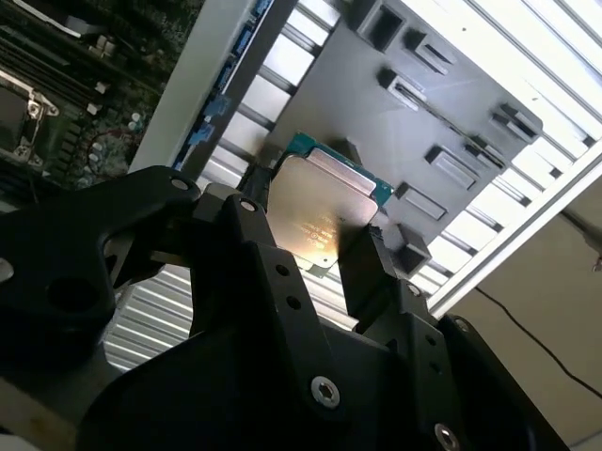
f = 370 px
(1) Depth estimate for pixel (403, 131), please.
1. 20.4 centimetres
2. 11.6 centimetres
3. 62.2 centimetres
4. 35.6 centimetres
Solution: 4
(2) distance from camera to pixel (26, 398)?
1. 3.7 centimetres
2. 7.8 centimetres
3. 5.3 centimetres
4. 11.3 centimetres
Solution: 3
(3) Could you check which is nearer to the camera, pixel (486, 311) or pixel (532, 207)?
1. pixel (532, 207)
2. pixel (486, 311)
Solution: 1
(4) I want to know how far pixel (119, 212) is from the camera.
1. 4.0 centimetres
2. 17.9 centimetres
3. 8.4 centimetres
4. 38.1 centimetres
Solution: 3
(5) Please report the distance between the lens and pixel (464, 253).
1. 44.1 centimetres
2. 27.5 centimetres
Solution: 1
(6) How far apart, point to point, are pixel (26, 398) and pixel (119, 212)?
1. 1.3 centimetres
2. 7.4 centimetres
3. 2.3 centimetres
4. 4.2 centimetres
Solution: 4
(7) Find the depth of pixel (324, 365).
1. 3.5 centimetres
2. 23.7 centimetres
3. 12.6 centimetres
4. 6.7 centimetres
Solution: 4
